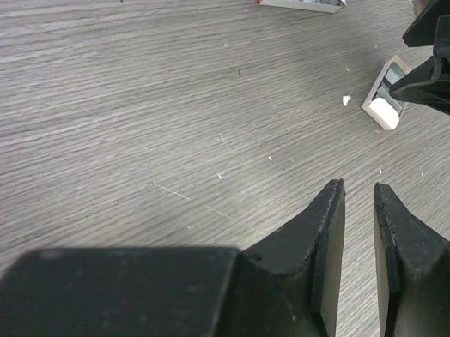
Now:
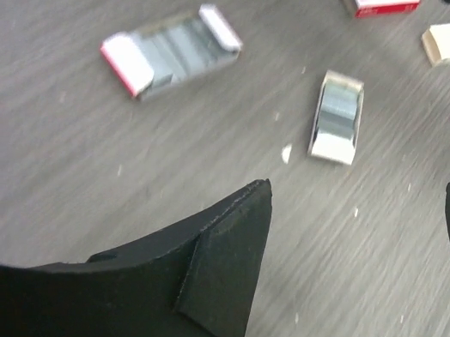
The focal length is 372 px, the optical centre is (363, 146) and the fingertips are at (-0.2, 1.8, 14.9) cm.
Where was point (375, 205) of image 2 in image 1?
[395, 173]
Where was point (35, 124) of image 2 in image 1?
out of view
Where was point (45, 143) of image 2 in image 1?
out of view
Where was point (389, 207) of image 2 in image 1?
[404, 180]
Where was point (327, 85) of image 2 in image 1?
[392, 65]
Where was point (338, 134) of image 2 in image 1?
[390, 103]
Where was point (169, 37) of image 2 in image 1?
out of view
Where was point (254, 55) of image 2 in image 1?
[346, 16]
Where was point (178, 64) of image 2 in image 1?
out of view
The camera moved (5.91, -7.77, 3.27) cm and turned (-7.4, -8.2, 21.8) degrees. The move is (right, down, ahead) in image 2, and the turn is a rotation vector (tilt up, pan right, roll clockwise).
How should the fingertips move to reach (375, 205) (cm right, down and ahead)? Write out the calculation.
Same point in image 1: (395, 173)
Lens distortion: small
Corrected for the turn = (395, 173) rotated by (7.4, 8.2, -21.8) degrees = (447, 102)
Disparity in y = 102 - 205 = -103 px
Pixels from centre = 102 - 146 = -44 px
Depth = (focal length * move down - pixels from centre * move ahead) / disparity = (372 * (-7.77) - (-44) * 3.27) / (-103) = (-2890.44 - (-143.88)) / (-103) = -2746.56 / (-103) = 26.7 cm
Right of the camera = (x - centre x) * depth / focal length = (375 - 363) * 26.7 / 372 = 0.9 cm
Down from the camera = (y - centre y) * depth / focal length = (205 - 146) * 26.7 / 372 = 4.2 cm
Offset = (right, down, depth) - fingertips = (0.9, 4.2, 26.7) - (-0.2, 1.8, 14.9) = (1.1, 2.4, 11.8) cm
If I closed now, would that point be between the fingertips? no
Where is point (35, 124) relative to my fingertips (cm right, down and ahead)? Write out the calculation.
Same point in image 1: out of view, so can't triangulate
Depth ≈ 19.8 cm
Right of the camera ≈ -17.7 cm
Down from the camera ≈ -1.2 cm
Offset = (right, down, depth) - fingertips = (-17.7, -1.2, 19.8) - (-0.2, 1.8, 14.9) = (-17.5, -3.0, 4.9) cm
If I closed now, would that point be between the fingertips? no
